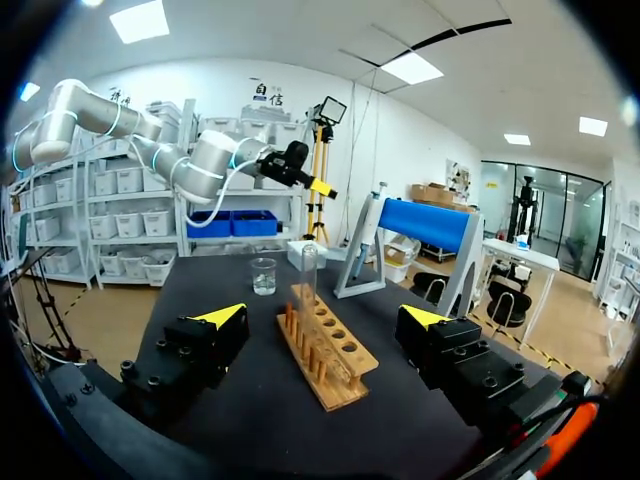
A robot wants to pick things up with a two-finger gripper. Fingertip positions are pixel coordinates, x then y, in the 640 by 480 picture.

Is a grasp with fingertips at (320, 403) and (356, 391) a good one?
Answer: No

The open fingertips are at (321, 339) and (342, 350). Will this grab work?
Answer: No

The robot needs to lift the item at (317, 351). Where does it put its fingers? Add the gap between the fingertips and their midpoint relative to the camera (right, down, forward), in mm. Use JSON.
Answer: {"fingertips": [[291, 267], [319, 264]], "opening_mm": 41, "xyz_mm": [-25, 44, 279]}

